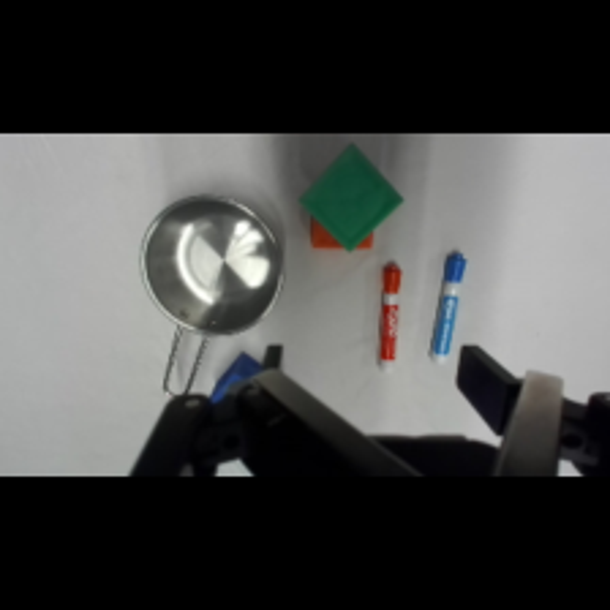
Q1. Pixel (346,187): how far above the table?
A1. 98 mm

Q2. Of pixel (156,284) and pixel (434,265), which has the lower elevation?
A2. pixel (434,265)

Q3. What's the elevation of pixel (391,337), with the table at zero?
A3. 16 mm

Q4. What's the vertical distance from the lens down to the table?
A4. 360 mm

